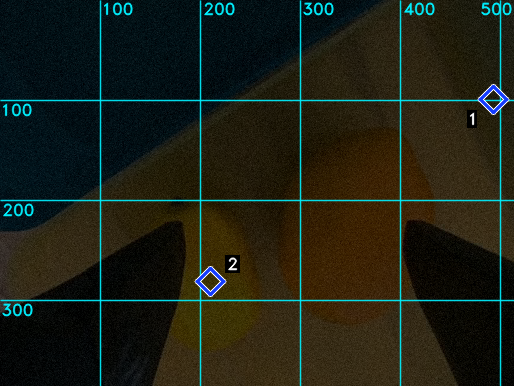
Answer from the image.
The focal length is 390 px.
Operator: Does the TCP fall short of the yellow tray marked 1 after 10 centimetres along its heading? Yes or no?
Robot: no
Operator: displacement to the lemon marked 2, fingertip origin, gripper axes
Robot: left by 3.0 centimetres; down by 3.3 centimetres; forward by 2.6 centimetres
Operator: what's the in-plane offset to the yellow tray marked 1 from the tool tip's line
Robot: right by 9.0 centimetres; up by 2.9 centimetres
